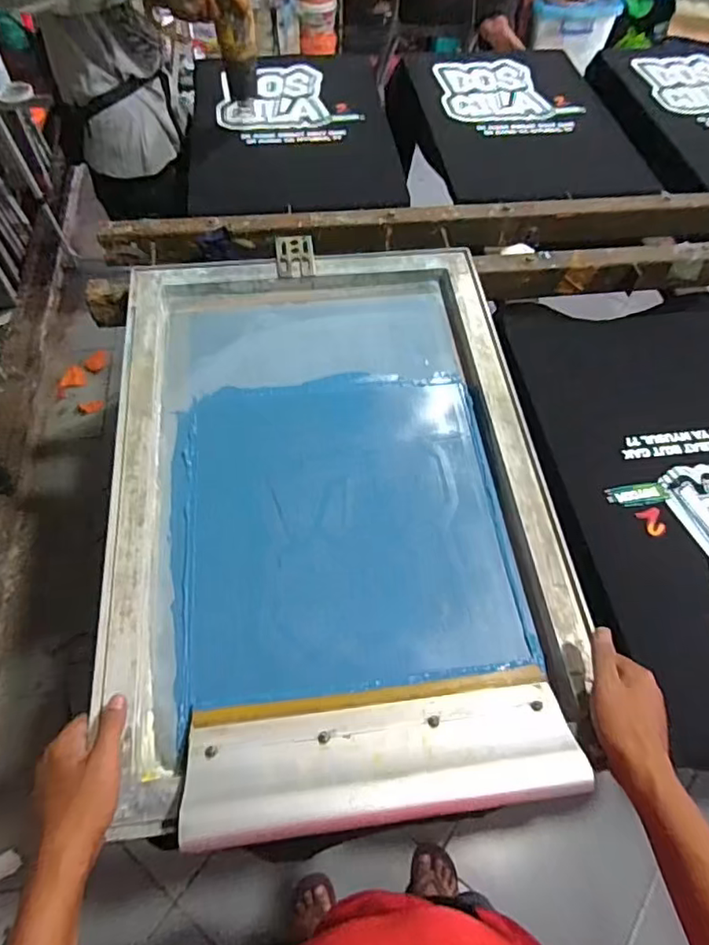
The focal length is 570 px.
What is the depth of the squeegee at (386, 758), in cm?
49.4
